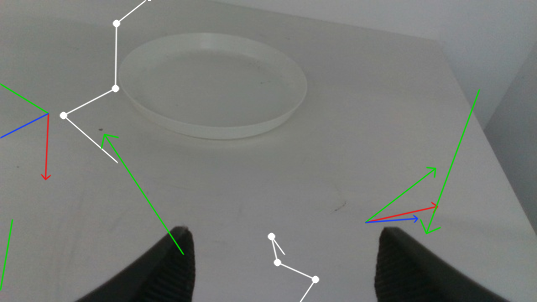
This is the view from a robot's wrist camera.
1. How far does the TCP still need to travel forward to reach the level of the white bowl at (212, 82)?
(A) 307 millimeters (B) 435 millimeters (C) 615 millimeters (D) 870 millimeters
A
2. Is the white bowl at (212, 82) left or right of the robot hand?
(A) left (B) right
A
